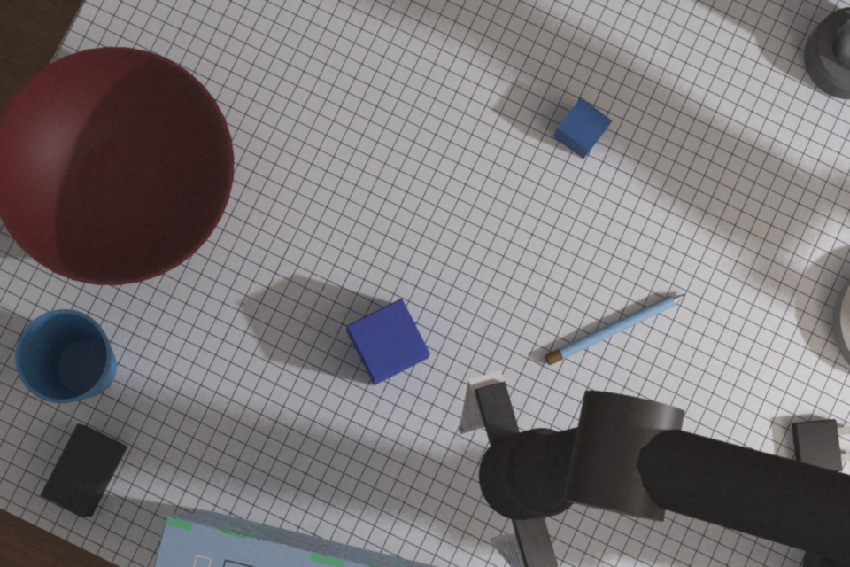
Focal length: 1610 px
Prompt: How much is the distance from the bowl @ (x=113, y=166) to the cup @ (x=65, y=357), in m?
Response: 0.17m

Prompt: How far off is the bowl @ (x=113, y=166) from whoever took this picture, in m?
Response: 1.36m

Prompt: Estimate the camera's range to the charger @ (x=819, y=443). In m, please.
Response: 1.34m

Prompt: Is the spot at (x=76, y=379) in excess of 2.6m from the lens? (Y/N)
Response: N

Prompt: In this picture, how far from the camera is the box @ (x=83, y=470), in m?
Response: 1.28m

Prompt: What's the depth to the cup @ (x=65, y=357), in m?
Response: 1.33m

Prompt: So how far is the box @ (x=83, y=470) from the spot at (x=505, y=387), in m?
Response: 0.38m

